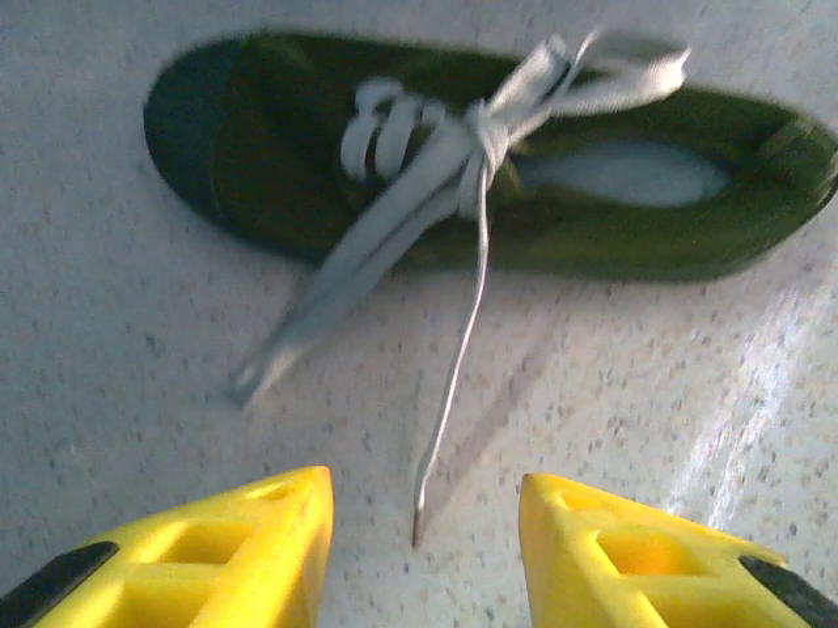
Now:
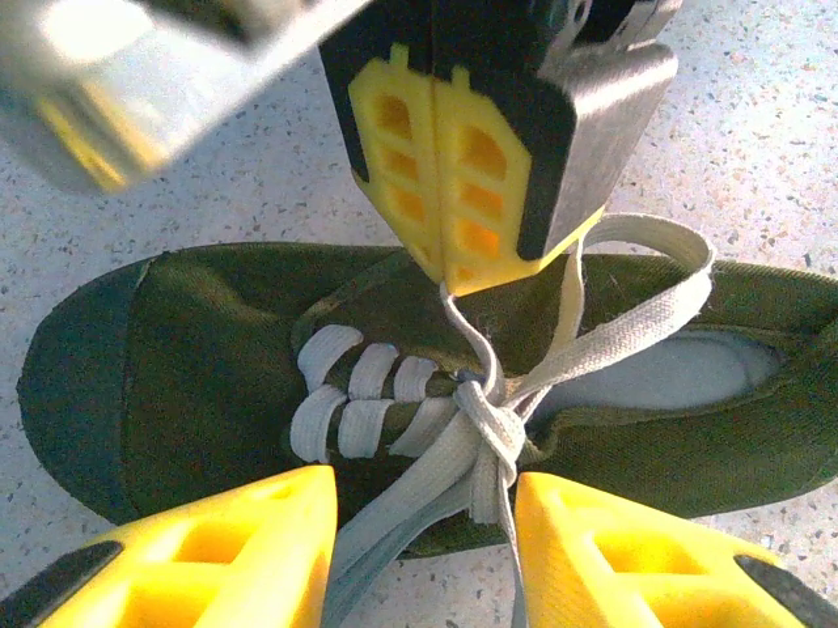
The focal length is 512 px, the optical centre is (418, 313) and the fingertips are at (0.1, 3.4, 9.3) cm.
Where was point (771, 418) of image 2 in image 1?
[717, 211]
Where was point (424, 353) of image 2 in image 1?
[446, 98]
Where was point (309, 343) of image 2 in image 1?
[364, 88]
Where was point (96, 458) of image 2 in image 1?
[194, 162]
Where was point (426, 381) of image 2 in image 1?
[444, 112]
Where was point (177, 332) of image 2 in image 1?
[265, 79]
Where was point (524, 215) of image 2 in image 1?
out of view
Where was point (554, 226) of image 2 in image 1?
out of view
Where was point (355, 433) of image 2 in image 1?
[387, 149]
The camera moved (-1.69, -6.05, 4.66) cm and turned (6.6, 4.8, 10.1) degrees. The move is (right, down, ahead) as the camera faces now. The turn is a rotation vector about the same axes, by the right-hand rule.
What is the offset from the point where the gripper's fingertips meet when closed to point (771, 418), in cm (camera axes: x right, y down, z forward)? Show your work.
Match in image 1: (717, 211)
Lens distortion: small
With the camera's turn undone = (717, 211) rotated by (-6.6, -4.8, -10.1) degrees = (641, 230)
Disparity in y = 230 - 418 = -188 px
Pixels from centre = 230 - 313 = -83 px
Depth = (focal length × move down - pixels from centre × move ahead) / disparity = (512 × (-6.05) - (-83) × 4.66) / (-188) = (-3097.6 - (-386.78)) / (-188) = -2710.82 / (-188) = 14.4 cm
Right of the camera ≈ 10.1 cm
Down from the camera ≈ 3.0 cm
Offset = (right, down, depth) - fingertips = (10.1, 3.0, 14.4) - (0.1, 3.4, 9.3) = (10.0, -0.4, 5.1) cm
Is that point where the fingertips would close? no
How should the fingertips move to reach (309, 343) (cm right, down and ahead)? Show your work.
Match in image 1: (364, 88)
Lens distortion: small
With the camera's turn undone = (364, 88) rotated by (-6.6, -4.8, -10.1) degrees = (291, 168)
Disparity in y = 168 - 343 = -175 px
Pixels from centre = 168 - 313 = -145 px
Depth = (focal length × move down - pixels from centre × move ahead) / disparity = (512 × (-6.05) - (-145) × 4.66) / (-175) = (-3097.6 - (-675.7)) / (-175) = -2421.9 / (-175) = 13.8 cm
Right of the camera = (x - centre x) × depth / focal length = (309 - 418) × 13.8 / 512 = -2.9 cm
Down from the camera = (y - centre y) × depth / focal length = (343 - 313) × 13.8 / 512 = 0.8 cm
Offset = (right, down, depth) - fingertips = (-2.9, 0.8, 13.8) - (0.1, 3.4, 9.3) = (-3.0, -2.6, 4.5) cm
Is that point where the fingertips would close? no
